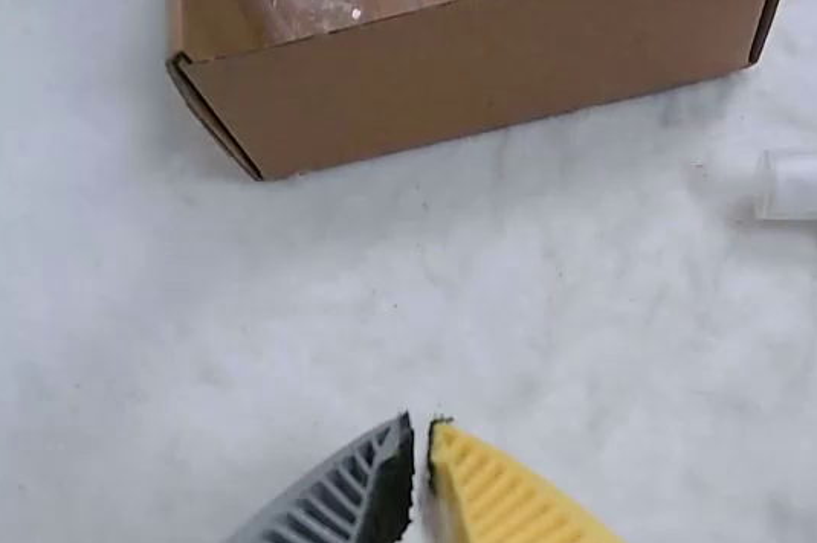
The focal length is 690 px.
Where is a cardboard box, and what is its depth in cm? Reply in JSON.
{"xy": [489, 75], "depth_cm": 19.1}
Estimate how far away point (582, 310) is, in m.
0.185
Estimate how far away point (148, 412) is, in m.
0.193
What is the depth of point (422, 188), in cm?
21.0
